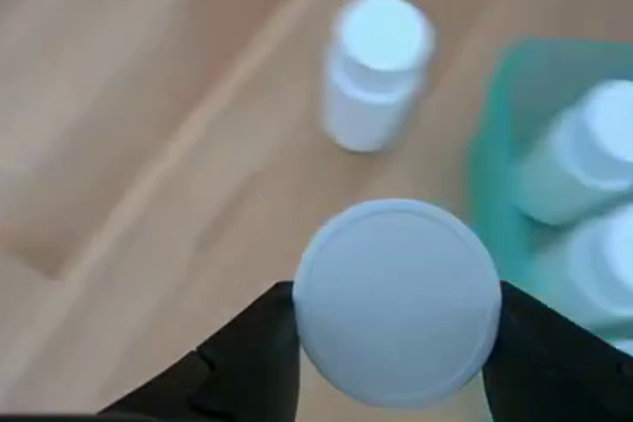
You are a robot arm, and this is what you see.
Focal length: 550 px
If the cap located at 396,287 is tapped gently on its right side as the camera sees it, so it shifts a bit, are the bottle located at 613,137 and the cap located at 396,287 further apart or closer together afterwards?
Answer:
Further apart.
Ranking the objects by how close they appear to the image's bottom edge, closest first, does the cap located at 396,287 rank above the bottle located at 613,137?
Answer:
Yes.
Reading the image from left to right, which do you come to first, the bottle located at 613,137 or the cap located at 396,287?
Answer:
The cap.
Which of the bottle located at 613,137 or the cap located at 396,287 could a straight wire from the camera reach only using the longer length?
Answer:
The bottle.
